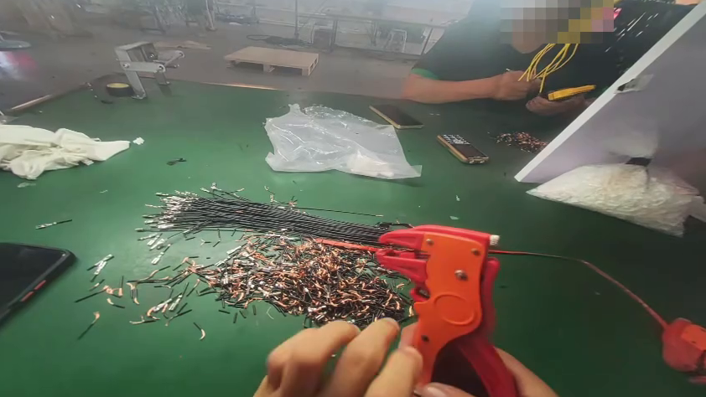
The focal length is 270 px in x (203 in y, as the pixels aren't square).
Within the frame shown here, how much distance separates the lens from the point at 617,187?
0.42 m

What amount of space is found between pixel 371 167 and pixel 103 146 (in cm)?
43.1

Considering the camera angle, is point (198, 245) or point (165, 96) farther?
point (165, 96)

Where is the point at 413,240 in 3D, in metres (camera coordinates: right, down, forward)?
(0.039, 0.037, 0.180)

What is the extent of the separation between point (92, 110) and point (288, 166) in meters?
0.48

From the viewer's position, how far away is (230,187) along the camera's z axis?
0.37m

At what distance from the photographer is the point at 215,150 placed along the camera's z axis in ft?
1.47

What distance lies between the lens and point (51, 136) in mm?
339

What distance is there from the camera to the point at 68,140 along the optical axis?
0.35m

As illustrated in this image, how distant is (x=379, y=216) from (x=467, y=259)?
0.695ft

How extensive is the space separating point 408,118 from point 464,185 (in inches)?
13.26

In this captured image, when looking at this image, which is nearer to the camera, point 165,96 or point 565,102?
point 165,96

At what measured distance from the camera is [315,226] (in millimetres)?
331

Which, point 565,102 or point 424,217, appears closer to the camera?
point 424,217

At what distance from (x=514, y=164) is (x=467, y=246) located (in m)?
0.50

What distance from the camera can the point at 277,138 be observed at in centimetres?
44.1

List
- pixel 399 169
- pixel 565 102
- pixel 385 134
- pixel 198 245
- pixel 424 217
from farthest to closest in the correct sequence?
pixel 565 102 → pixel 385 134 → pixel 399 169 → pixel 424 217 → pixel 198 245

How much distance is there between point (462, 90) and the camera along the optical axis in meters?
0.71

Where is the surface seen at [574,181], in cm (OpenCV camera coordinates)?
(35.3, -3.8, 45.9)

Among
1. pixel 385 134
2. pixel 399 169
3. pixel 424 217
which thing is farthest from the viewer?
pixel 385 134

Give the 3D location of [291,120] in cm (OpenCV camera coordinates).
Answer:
(-11.4, -19.0, 46.9)

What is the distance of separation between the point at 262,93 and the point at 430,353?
0.81 m

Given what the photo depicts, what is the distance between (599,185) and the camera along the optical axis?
0.43 metres
